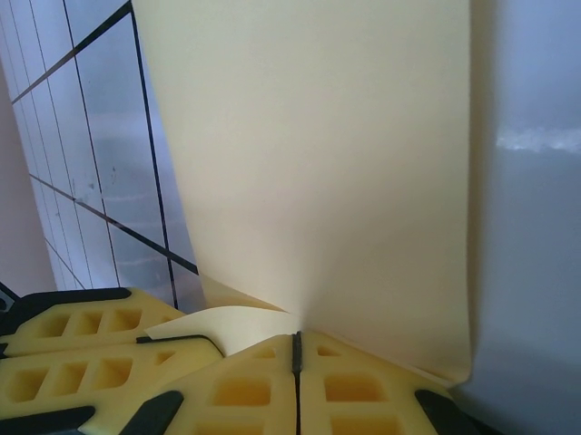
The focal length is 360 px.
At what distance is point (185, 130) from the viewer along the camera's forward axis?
12.2cm

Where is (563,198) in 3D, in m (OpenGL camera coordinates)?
(0.036, 0.003, -0.046)

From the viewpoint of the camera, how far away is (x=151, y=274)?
0.186m

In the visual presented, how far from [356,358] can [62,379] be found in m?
0.085

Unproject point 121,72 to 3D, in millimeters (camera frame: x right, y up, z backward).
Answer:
(-74, 65, -156)

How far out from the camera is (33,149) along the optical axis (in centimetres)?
43.5

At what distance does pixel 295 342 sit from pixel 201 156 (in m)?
0.068

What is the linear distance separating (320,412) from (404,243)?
33 millimetres

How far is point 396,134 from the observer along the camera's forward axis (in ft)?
0.206

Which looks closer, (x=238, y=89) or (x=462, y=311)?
(x=462, y=311)

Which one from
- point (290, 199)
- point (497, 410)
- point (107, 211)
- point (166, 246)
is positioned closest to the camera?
point (497, 410)

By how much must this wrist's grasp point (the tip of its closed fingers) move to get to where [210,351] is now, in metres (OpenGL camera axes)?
(-0.027, -0.007, -0.020)

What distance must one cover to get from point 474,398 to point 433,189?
0.038 meters

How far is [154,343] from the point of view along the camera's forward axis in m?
0.111

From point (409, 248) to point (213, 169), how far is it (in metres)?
0.070

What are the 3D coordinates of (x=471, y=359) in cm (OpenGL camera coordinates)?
(3.1, -2.4, -6.1)

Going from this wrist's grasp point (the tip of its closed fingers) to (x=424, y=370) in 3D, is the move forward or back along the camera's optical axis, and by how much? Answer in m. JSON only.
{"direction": "back", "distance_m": 0.023}

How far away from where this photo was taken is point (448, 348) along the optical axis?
6.4cm

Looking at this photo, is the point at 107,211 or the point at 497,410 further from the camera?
the point at 107,211

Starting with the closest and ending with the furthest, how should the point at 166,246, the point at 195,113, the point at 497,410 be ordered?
1. the point at 497,410
2. the point at 195,113
3. the point at 166,246

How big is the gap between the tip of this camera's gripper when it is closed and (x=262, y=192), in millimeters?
43

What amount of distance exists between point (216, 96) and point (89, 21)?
12.1cm

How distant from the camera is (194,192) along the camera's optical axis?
127mm

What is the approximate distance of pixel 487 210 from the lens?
0.177 feet

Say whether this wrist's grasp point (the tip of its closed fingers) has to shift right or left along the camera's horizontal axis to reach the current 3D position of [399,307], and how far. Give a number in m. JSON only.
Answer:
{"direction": "right", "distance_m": 0.020}

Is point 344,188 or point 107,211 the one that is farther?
point 107,211

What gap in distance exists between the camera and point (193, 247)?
0.137m
